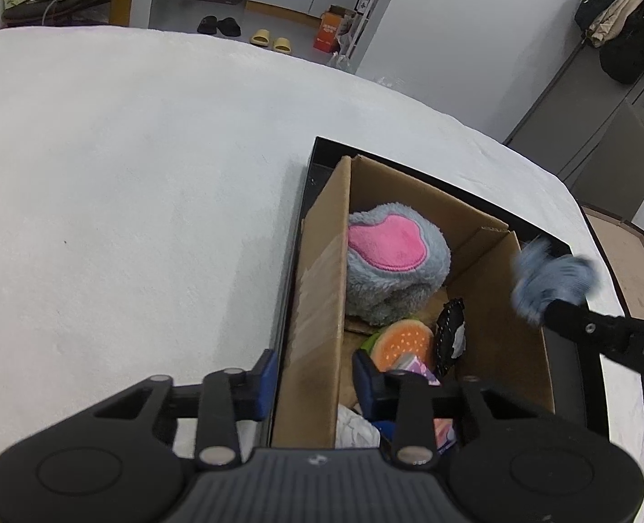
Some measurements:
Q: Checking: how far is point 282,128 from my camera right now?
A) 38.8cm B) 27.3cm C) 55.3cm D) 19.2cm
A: A) 38.8cm
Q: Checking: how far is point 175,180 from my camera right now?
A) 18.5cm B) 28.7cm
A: B) 28.7cm
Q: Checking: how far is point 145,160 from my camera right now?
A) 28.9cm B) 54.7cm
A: A) 28.9cm
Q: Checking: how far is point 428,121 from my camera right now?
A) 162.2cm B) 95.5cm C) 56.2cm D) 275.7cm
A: C) 56.2cm
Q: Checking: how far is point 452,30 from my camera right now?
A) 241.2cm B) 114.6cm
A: B) 114.6cm
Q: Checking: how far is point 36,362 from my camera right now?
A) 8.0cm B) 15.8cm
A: B) 15.8cm
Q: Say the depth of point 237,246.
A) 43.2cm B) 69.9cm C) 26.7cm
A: C) 26.7cm
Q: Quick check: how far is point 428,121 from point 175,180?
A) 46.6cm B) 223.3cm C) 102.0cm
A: A) 46.6cm
